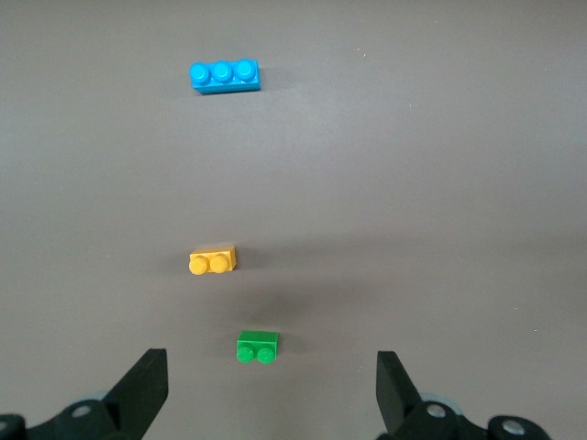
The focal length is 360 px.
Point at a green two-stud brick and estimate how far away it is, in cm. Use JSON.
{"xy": [257, 346], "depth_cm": 56.5}
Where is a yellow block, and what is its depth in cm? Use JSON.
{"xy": [214, 260], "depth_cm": 53.5}
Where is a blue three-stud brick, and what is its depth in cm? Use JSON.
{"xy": [224, 73], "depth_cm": 49.6}
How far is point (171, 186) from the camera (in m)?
0.562
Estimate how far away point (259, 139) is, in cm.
55.0
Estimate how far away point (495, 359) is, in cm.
61.3
